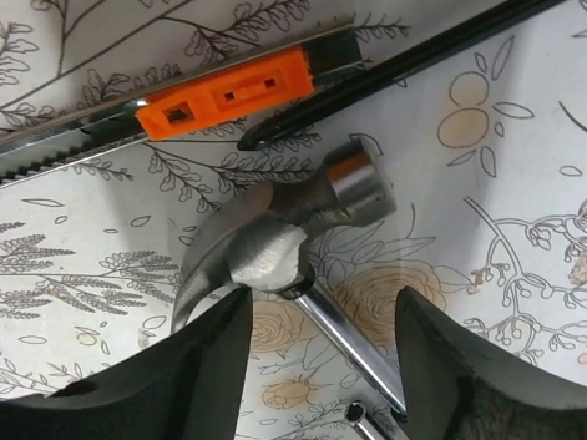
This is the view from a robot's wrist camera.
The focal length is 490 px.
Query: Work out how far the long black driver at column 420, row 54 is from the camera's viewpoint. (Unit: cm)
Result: 10.2 cm
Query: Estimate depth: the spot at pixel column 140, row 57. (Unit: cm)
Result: 10.6 cm
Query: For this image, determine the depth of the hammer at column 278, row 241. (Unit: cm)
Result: 11.8 cm
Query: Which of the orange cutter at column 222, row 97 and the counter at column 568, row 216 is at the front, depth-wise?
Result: the orange cutter
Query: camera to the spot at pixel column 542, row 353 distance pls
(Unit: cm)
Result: 17.7 cm
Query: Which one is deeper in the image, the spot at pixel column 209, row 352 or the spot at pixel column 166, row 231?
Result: the spot at pixel column 166, row 231
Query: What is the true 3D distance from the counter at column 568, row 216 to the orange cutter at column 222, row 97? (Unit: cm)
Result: 10.4 cm
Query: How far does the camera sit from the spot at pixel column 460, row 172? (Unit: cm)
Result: 12.7 cm
